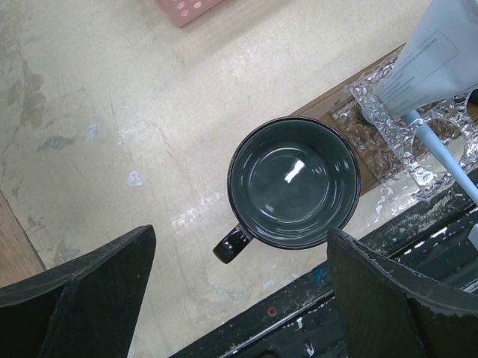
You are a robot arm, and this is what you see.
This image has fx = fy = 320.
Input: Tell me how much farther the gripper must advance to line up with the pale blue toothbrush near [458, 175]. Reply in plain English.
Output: About 2.3 inches along the axis.
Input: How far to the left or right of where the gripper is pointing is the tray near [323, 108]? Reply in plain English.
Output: 2.8 inches right, roughly.
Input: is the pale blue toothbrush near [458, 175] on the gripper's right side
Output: Yep
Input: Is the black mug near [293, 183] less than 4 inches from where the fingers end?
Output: Nope
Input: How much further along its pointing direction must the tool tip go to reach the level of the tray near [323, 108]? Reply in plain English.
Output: It's 6.8 inches.
